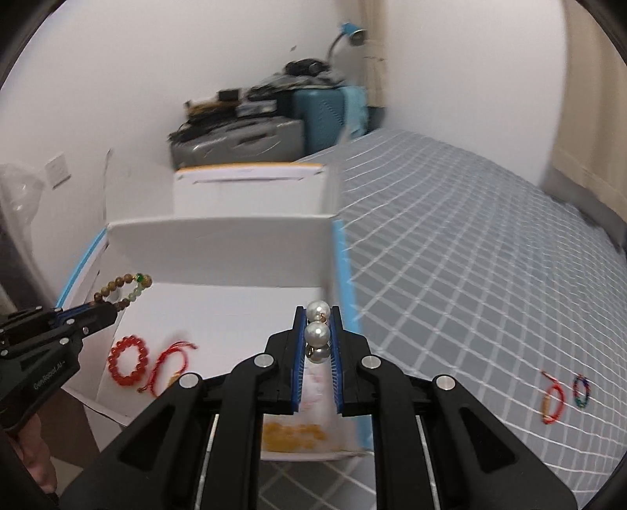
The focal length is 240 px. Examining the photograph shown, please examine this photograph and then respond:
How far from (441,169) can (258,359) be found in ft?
2.963

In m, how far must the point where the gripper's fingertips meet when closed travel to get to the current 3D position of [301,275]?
0.201

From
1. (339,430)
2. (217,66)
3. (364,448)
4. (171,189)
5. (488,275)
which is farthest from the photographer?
(217,66)

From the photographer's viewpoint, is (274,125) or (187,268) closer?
(187,268)

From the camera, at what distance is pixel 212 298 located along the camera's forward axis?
320mm

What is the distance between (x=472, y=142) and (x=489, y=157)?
100mm

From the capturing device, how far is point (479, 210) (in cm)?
59.9

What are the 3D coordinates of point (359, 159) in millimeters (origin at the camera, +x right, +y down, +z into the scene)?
(139, -335, 790)

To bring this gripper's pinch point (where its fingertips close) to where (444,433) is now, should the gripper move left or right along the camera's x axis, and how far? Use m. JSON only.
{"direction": "right", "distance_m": 0.032}

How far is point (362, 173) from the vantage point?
0.715 meters

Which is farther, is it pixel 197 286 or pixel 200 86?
pixel 200 86

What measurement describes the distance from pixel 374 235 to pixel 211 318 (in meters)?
0.336

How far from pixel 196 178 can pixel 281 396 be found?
525 millimetres

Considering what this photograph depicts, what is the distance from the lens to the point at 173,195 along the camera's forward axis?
1.527ft

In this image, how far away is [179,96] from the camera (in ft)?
2.020

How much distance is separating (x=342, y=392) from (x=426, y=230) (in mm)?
505

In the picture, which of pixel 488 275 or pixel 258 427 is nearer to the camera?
pixel 258 427

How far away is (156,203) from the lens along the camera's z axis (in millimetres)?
393

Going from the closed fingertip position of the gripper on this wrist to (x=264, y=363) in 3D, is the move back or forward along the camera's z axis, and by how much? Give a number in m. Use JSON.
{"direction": "back", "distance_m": 0.057}

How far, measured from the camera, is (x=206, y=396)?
0.062 m

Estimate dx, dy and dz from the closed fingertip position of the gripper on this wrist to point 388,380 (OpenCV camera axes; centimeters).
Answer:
(2.0, 0.1, -6.5)

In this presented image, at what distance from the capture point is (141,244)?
27.8 centimetres

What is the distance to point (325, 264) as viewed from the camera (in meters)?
0.315

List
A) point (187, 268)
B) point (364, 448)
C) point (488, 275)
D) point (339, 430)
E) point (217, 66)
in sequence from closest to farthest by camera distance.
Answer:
point (364, 448), point (339, 430), point (187, 268), point (488, 275), point (217, 66)

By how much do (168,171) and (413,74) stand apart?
1099 mm

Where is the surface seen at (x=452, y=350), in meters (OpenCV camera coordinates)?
(0.178, 0.127, 0.273)

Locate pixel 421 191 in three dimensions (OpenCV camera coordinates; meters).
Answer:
(0.299, -0.191, 0.654)
